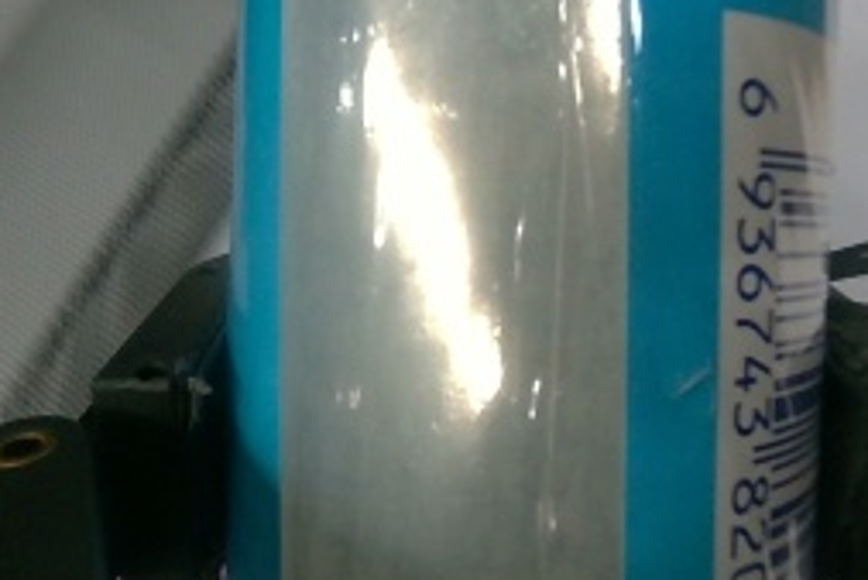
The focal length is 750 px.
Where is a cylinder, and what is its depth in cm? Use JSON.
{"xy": [536, 169], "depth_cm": 6.1}
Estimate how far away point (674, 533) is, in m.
0.06
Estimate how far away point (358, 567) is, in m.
0.07
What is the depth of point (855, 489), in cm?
7.3
